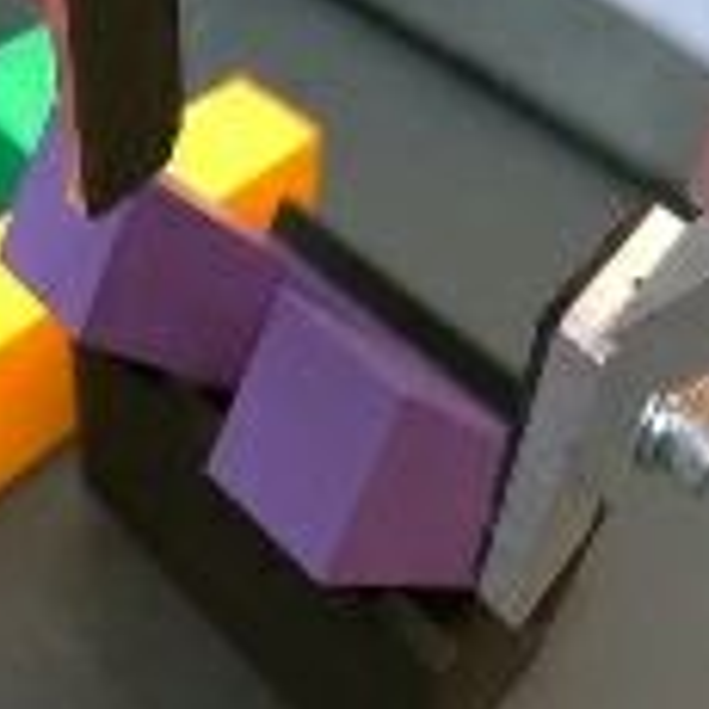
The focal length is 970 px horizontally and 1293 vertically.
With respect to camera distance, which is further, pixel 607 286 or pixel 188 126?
pixel 188 126

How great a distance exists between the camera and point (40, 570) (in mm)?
254

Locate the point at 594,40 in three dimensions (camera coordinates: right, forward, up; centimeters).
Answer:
(9.4, 41.2, 9.2)

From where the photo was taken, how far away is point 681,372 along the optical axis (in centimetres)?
10.7

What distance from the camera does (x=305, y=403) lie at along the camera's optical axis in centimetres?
17.9

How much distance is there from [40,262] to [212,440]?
0.049 metres

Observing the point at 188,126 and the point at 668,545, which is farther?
the point at 188,126

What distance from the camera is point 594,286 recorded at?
110 millimetres

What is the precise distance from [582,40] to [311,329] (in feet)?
0.884

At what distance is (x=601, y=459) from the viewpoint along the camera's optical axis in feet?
0.374

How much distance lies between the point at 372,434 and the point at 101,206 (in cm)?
5.6

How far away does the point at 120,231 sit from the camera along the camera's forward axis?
0.203m

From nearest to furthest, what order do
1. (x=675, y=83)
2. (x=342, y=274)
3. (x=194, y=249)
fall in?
(x=194, y=249), (x=342, y=274), (x=675, y=83)

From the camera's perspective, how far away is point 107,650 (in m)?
0.242

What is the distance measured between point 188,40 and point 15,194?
126mm

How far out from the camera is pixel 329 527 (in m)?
0.174

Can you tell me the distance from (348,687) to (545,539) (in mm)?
104

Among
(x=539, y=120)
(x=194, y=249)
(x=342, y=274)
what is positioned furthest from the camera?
(x=539, y=120)

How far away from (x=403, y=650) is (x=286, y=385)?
1.98 inches

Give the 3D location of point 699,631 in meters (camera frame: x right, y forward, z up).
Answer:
(0.094, 0.272, -0.058)

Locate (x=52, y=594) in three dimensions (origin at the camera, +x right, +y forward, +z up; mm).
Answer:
(-81, 250, -48)

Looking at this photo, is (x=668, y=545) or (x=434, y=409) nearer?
(x=434, y=409)

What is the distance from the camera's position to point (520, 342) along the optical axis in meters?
0.337
